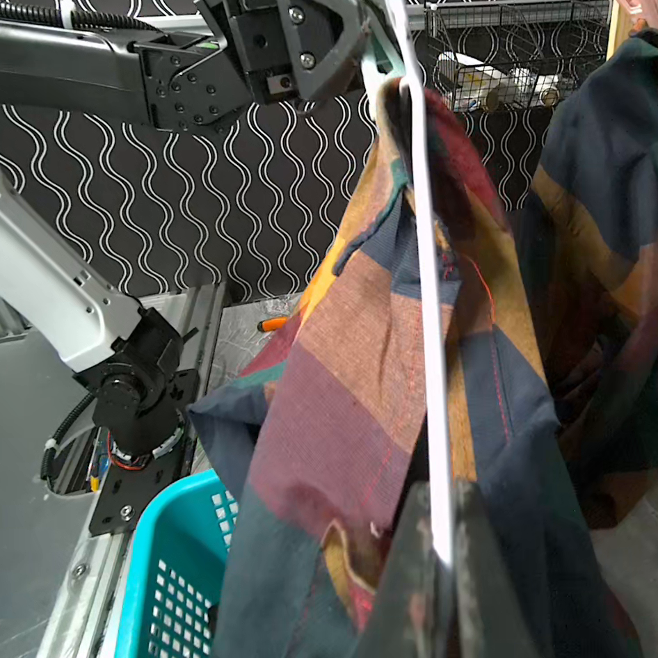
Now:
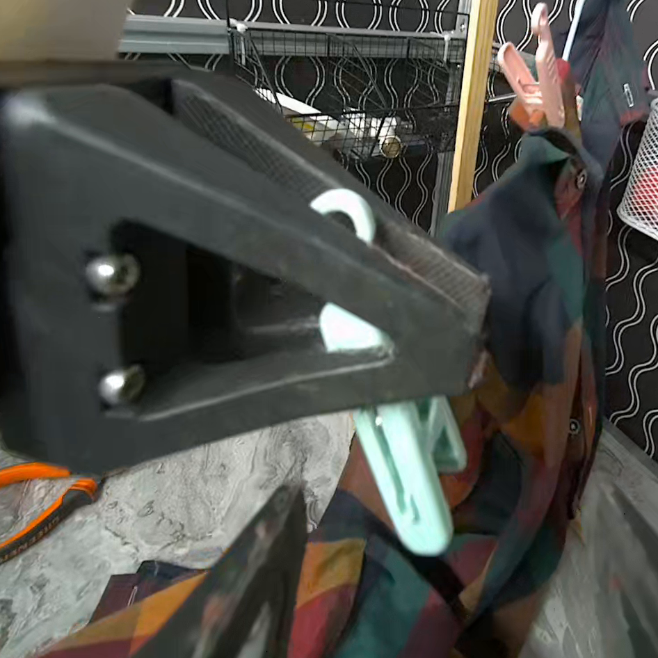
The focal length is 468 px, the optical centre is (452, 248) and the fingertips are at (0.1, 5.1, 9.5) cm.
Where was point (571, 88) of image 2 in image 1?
out of view
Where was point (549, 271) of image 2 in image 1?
[648, 155]
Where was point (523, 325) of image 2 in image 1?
[621, 201]
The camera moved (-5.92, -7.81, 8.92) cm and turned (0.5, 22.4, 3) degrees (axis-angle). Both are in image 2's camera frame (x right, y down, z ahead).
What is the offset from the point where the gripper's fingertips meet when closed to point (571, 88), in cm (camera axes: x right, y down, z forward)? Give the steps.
In image 1: out of view, so can't triangulate
Estimated depth ≈ 28.7 cm
Right of the camera ≈ 7.3 cm
Down from the camera ≈ -9.1 cm
Offset = (right, down, depth) - fingertips = (7.3, -9.1, 28.7) - (0.1, 5.1, 9.5) = (7.2, -14.2, 19.2) cm
Between the fingers? no
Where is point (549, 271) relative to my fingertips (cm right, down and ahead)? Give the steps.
In image 1: (648, 155)
Lens distortion: small, but non-square pixels can throw off triangulation
Estimated depth ≈ 29.1 cm
Right of the camera = (x - centre x) × depth / focal length = (549 - 452) × 29.1 / 468 = 6.0 cm
Down from the camera = (y - centre y) × depth / focal length = (271 - 248) × 29.1 / 468 = 1.4 cm
Offset = (right, down, depth) - fingertips = (6.0, 1.4, 29.1) - (0.1, 5.1, 9.5) = (5.9, -3.7, 19.6) cm
Between the fingers? no
